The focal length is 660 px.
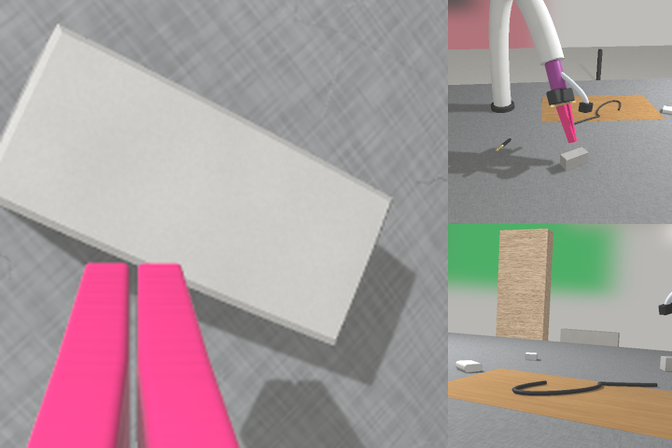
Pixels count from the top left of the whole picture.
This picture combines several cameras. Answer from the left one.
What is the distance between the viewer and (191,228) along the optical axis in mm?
110

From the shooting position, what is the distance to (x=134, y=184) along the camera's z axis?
4.15 inches

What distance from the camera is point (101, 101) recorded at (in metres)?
0.10

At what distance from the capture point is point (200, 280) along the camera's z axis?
4.37 inches

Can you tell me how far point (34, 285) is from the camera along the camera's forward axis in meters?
0.13

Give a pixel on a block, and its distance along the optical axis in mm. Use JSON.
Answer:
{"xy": [184, 186], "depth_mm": 109}
